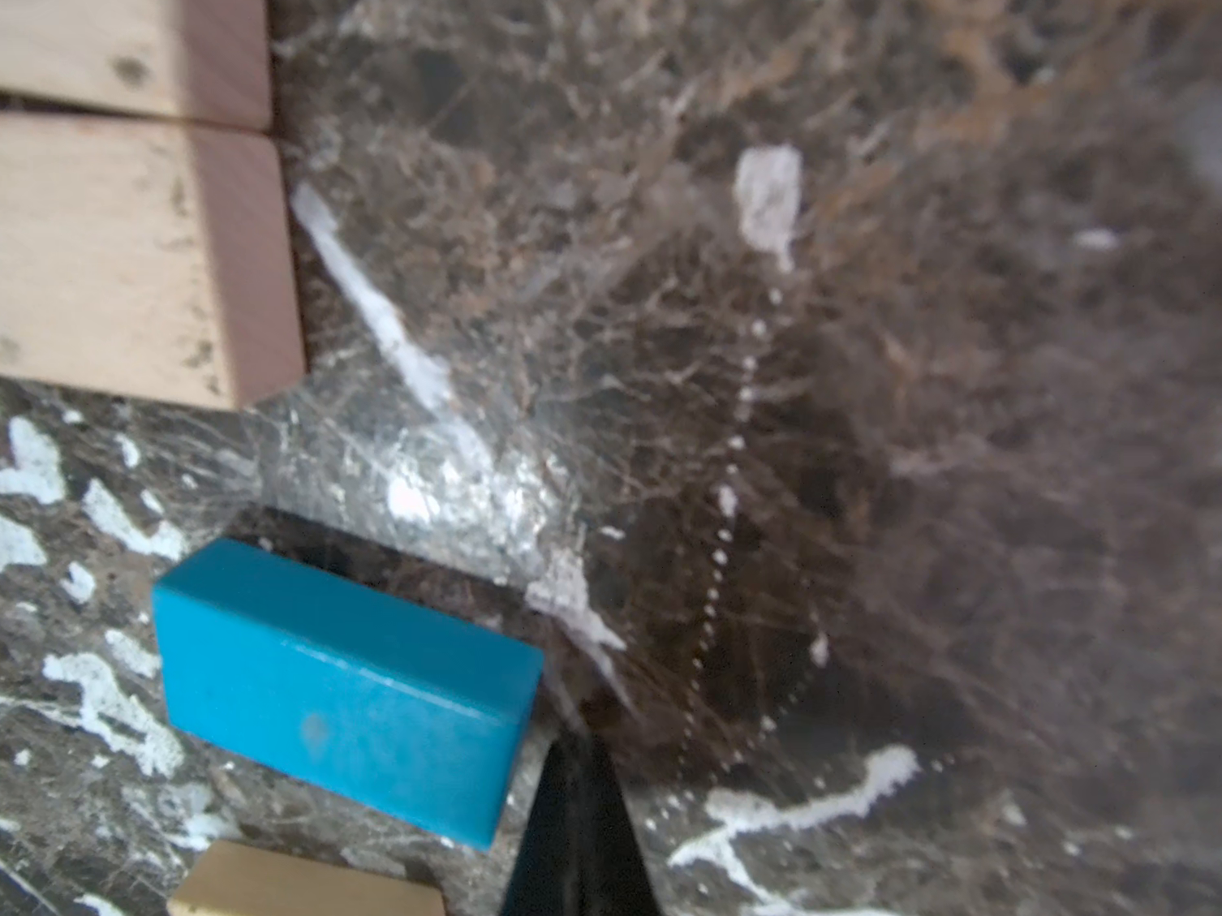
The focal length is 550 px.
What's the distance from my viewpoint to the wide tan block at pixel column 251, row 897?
About 12.1 cm from the camera.
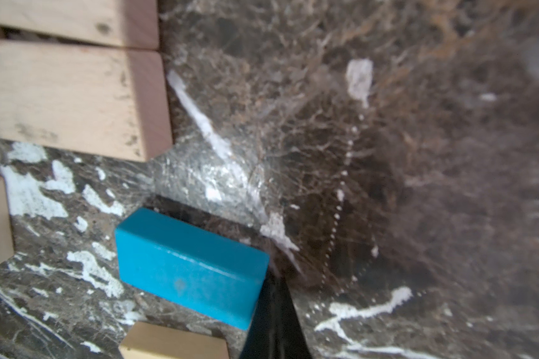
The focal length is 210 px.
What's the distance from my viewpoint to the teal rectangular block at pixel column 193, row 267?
About 8.1 cm from the camera.
